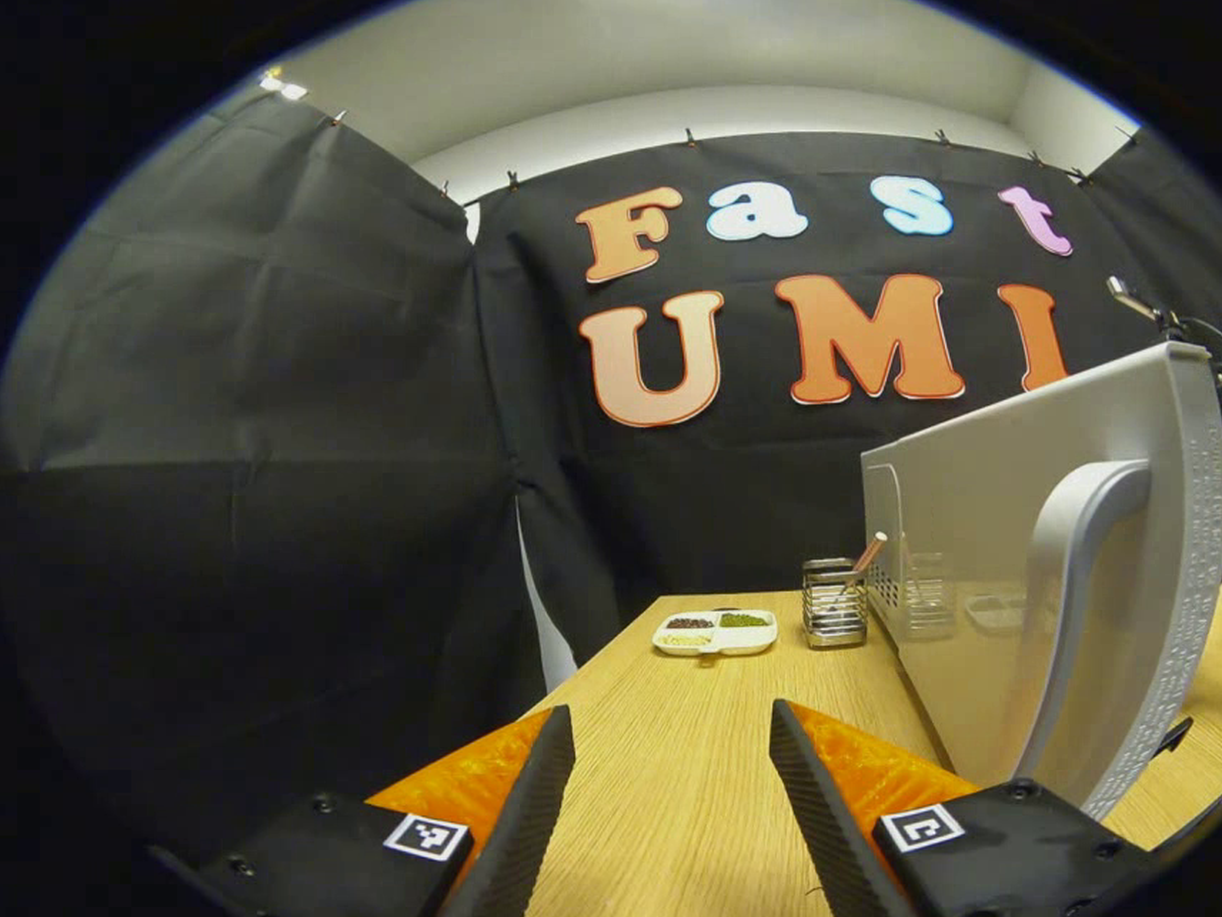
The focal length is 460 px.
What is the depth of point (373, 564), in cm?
67.3
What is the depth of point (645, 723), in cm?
38.5
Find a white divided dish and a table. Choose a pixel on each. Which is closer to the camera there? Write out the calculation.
White divided dish: at (717, 630), depth ~ 63.4 cm
Table: at (684, 822), depth ~ 23.0 cm
Compare the depths: 23.0 < 63.4
Answer: table
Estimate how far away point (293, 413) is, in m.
0.548
